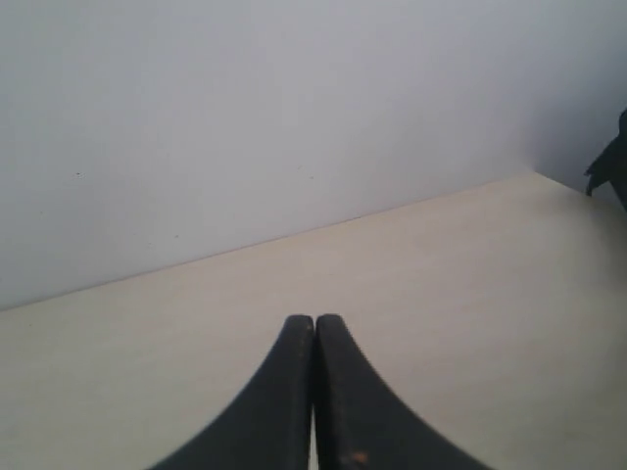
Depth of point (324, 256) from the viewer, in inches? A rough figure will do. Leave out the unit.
26
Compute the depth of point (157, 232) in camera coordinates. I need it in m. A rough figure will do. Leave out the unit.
0.69
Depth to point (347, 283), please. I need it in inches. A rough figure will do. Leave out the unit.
23
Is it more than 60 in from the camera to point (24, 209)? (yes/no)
no
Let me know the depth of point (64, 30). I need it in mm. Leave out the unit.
568
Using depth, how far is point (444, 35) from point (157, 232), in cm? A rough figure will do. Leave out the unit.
48
